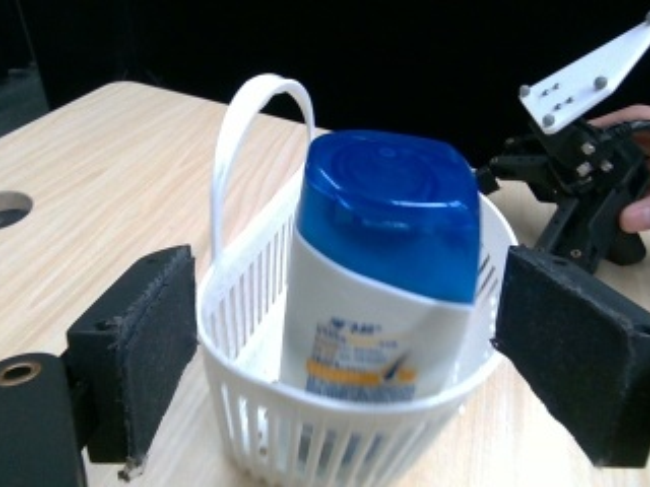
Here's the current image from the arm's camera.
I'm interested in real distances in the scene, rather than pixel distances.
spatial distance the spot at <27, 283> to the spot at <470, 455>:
11.1 inches
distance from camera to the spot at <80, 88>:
53.7 inches
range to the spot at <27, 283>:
10.8 inches
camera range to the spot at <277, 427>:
5.9 inches
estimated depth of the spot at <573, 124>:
10.8 inches
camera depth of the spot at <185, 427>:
8.6 inches
